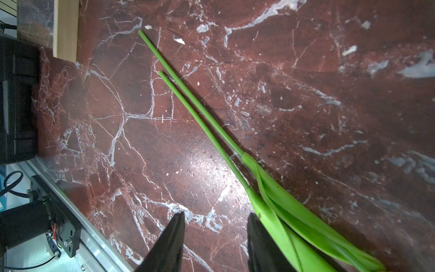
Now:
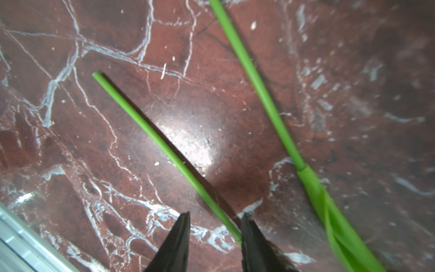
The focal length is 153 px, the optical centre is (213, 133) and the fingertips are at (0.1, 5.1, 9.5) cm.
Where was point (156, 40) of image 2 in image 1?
[156, 104]
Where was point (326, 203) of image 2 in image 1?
[259, 174]
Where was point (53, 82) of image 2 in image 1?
[114, 139]
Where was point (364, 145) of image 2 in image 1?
[275, 131]
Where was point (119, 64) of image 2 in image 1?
[142, 121]
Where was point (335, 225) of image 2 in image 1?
[266, 187]
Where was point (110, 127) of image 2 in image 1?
[142, 157]
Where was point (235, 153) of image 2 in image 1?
[206, 156]
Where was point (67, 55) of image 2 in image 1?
[119, 123]
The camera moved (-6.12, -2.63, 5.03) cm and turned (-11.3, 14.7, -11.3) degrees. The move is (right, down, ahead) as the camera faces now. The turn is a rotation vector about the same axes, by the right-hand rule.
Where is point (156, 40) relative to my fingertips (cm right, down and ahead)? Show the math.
In image 1: (156, 104)
Lens distortion: small
With the camera's turn undone = (156, 104) rotated by (11.3, -14.7, 11.3) degrees = (111, 46)
Disparity in x = 111 - 156 = -45 px
Pixels from centre = 111 - 213 = -102 px
Depth = (focal length * move right - pixels from centre * move ahead) / disparity = (153 * (-6.12) - (-102) * 5.03) / (-45) = (-936.36 - (-513.06)) / (-45) = -423.3 / (-45) = 9.4 cm
Right of the camera ≈ -3.5 cm
Down from the camera ≈ -5.4 cm
Offset = (right, down, depth) - fingertips = (-3.5, -5.4, 9.4) - (0.1, 5.1, 9.5) = (-3.6, -10.5, -0.1) cm
Would the fingertips close on that exact spot? no
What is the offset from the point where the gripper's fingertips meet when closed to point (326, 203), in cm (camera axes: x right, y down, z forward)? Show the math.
In image 1: (259, 174)
Lens distortion: small
With the camera's turn undone = (259, 174) rotated by (11.3, -14.7, 11.3) degrees = (212, 146)
Disparity in x = 212 - 326 = -114 px
Pixels from centre = 212 - 213 = -1 px
Depth = (focal length * move right - pixels from centre * move ahead) / disparity = (153 * (-6.12) - (-1) * 5.03) / (-114) = (-936.36 - (-5.03)) / (-114) = -931.33 / (-114) = 8.2 cm
Right of the camera ≈ 6.1 cm
Down from the camera ≈ 3.5 cm
Offset = (right, down, depth) - fingertips = (6.1, 3.5, 8.2) - (0.1, 5.1, 9.5) = (6.0, -1.6, -1.3) cm
Would the fingertips close on that exact spot? no
